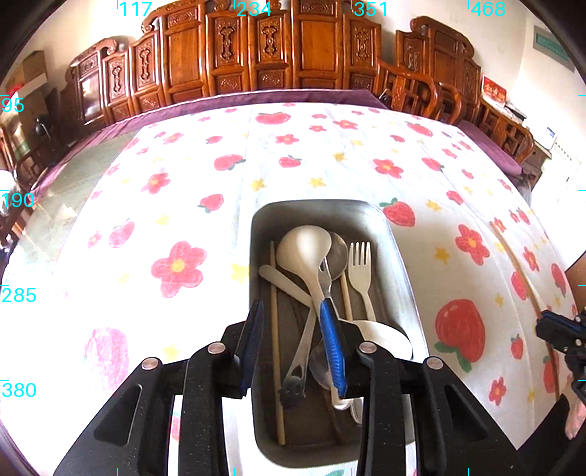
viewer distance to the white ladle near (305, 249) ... 0.19 metres
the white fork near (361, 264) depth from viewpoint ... 0.21 metres
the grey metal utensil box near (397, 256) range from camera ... 0.17 metres
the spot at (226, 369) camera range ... 0.07 metres
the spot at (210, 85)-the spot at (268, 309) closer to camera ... The spot at (268, 309)
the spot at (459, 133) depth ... 0.51 metres
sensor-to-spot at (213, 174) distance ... 0.32 metres
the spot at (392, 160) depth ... 0.35 metres
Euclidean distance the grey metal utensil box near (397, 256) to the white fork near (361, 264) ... 0.05 metres
